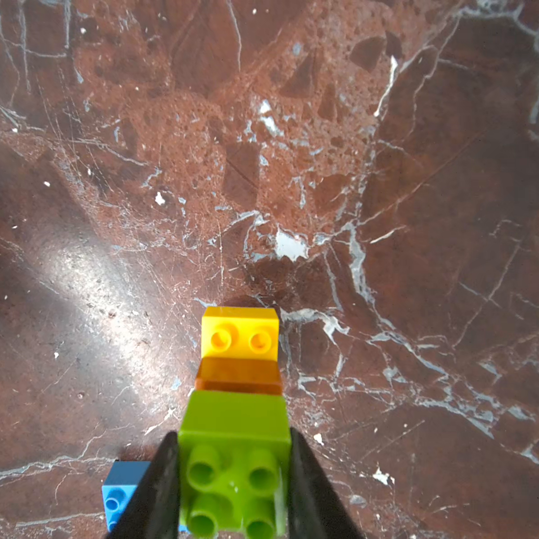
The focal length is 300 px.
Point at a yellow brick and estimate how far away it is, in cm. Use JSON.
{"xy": [239, 330], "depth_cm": 12.5}
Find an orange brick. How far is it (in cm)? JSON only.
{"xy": [233, 375], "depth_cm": 11.5}
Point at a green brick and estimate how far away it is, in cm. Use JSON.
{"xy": [233, 435], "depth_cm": 8.4}
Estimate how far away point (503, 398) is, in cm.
18.8
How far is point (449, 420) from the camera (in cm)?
19.2
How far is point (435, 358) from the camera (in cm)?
18.4
